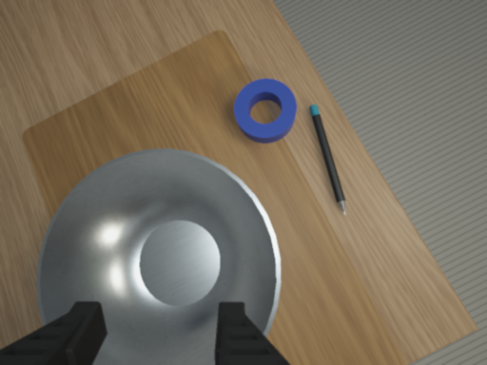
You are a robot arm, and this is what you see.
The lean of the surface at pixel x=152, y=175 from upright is 32°.
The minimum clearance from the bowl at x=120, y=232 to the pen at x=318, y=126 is 82 mm.
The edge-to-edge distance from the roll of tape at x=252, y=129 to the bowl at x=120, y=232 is 56 mm.
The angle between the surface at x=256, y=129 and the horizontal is 1°.
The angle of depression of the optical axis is 79°.
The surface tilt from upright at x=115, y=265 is 52°.
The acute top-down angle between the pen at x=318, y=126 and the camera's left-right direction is 77°.
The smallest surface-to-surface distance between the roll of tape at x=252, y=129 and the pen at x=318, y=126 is 13 mm.
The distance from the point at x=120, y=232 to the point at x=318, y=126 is 214 mm.
